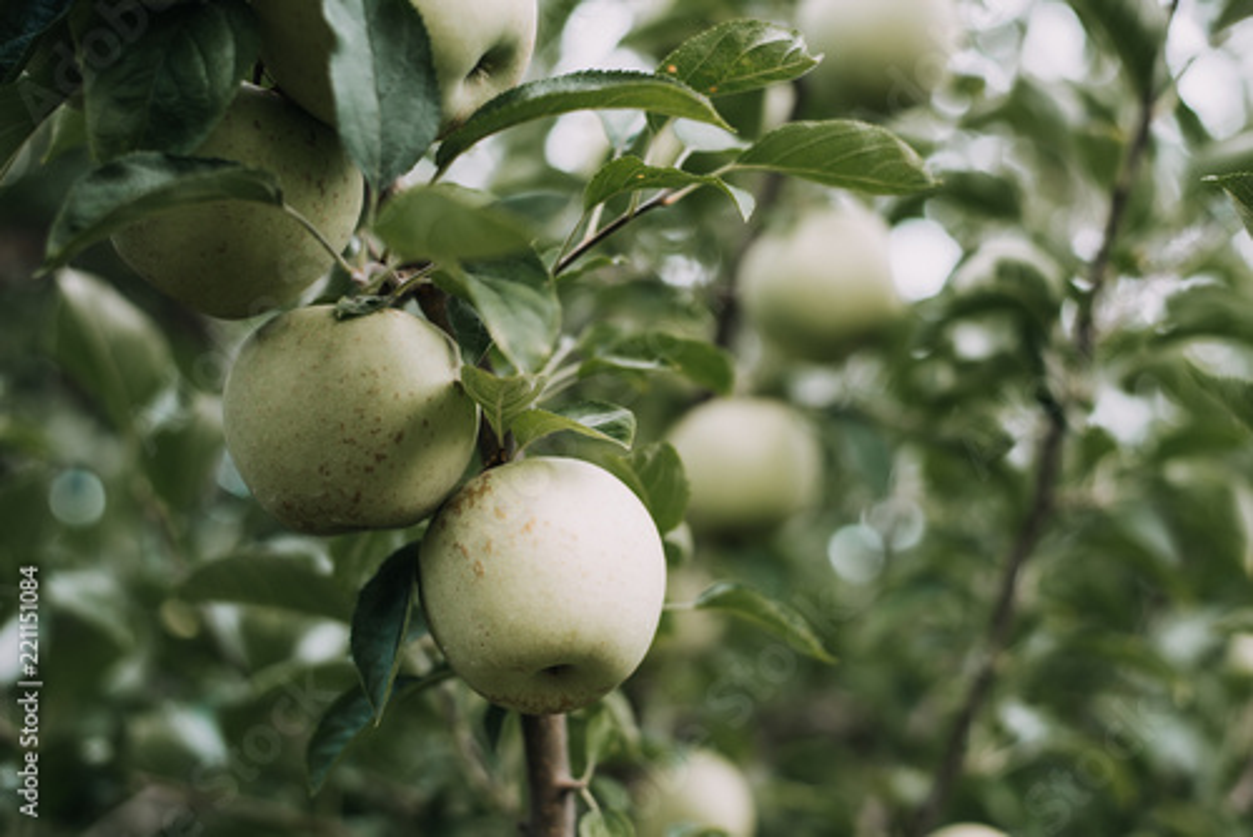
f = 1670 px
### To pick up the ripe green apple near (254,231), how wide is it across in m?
0.065 metres

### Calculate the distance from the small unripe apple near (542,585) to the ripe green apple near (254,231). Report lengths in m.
0.129 metres

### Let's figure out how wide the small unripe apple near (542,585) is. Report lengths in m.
0.071 metres

